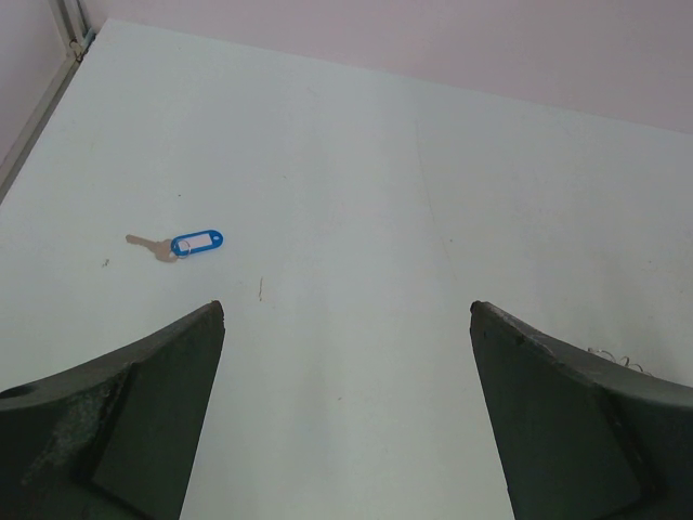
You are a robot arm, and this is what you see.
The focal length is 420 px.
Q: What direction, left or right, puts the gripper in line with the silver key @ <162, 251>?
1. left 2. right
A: 1.
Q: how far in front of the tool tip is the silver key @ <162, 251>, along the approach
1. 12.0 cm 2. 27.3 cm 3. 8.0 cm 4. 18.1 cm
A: 4.
